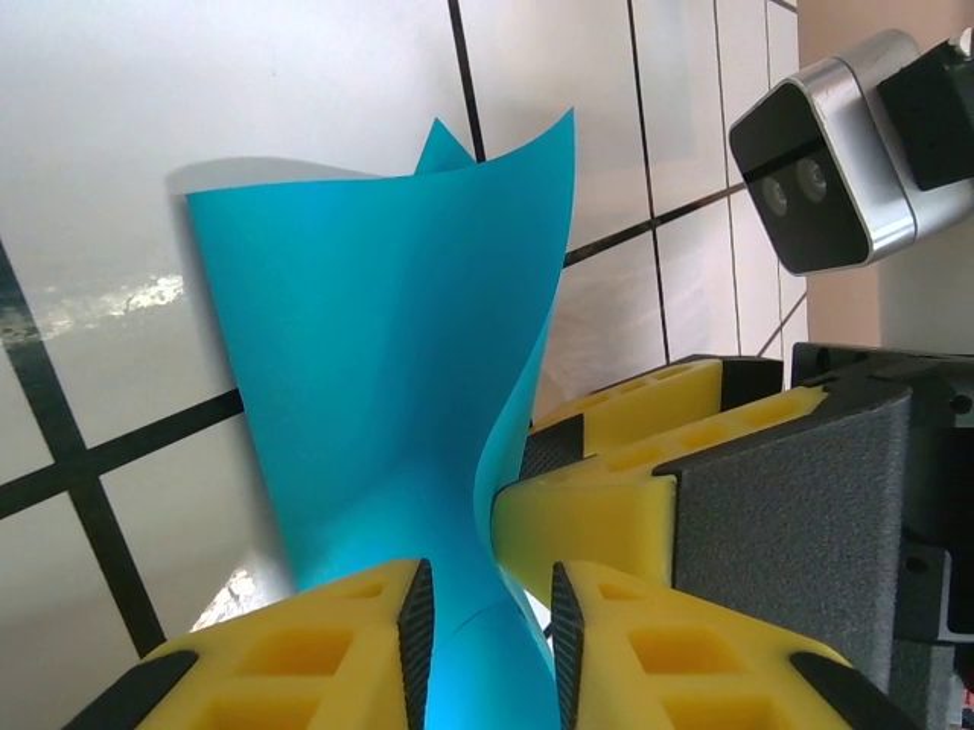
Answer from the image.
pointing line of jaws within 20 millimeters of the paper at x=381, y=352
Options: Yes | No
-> No
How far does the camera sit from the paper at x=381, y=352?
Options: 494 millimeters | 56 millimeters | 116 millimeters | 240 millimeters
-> 116 millimeters
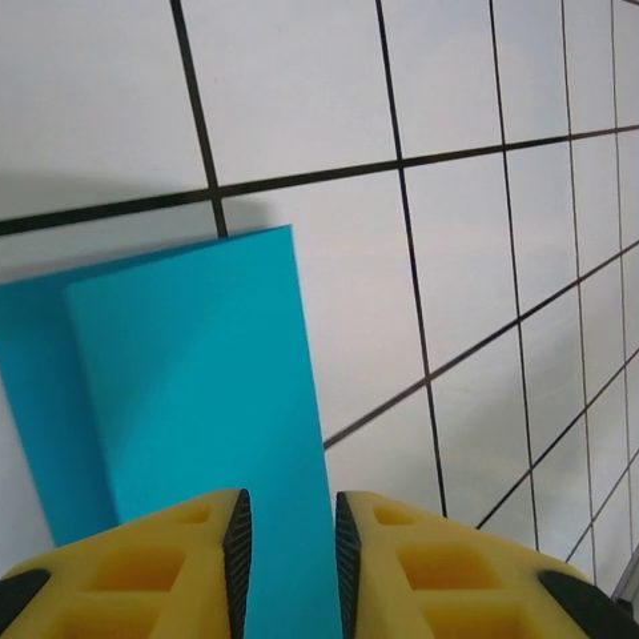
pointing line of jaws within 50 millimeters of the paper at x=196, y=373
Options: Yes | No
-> Yes
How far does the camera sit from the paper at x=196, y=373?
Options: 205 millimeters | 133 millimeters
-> 133 millimeters
